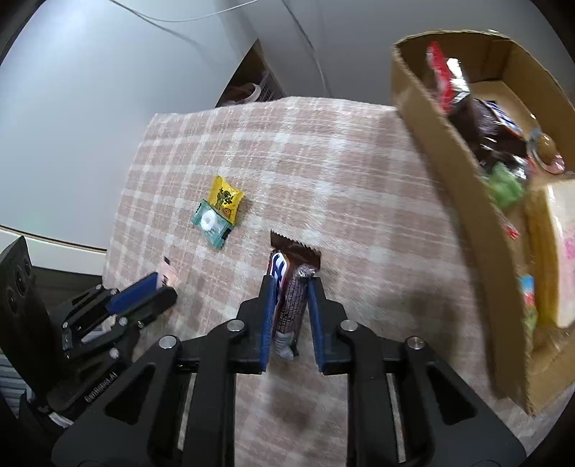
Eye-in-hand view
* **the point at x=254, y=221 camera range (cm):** 17.6
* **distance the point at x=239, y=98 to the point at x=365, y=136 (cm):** 57.6
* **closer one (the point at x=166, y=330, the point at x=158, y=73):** point at x=166, y=330
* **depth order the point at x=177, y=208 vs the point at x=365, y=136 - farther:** point at x=177, y=208
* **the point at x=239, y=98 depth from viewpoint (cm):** 58.4
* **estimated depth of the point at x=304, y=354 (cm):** 14.0
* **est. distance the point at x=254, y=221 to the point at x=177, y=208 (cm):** 10.2
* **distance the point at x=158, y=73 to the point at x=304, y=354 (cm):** 45.3
